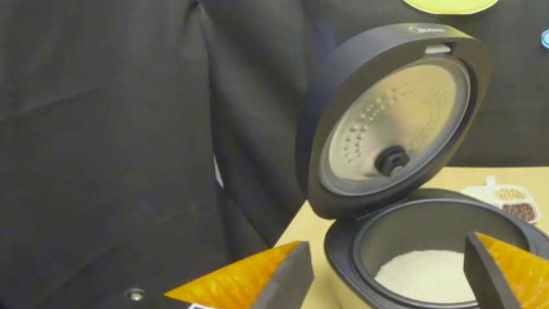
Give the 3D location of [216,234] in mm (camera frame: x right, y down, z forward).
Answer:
(-206, 299, 1036)

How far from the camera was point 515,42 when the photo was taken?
614 mm

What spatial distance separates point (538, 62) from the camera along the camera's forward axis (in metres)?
0.605

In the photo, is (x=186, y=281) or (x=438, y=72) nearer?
(x=438, y=72)

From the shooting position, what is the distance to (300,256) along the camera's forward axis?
0.143 m

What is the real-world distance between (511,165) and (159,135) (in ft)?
3.383

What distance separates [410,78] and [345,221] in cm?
24.1

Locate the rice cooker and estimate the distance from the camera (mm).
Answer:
(439, 272), 419 mm

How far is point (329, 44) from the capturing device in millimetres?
842

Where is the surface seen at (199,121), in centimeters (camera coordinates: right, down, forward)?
(-23.0, -10.1, 95.3)

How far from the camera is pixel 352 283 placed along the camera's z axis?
34.1cm

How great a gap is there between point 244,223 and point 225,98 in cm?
54.9

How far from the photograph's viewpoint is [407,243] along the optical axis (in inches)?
17.88

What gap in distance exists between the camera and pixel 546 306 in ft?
0.203

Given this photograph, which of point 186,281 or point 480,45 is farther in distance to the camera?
point 186,281

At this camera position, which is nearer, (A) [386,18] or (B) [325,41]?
(A) [386,18]

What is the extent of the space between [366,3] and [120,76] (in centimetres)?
68.9

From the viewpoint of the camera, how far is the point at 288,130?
1019 mm
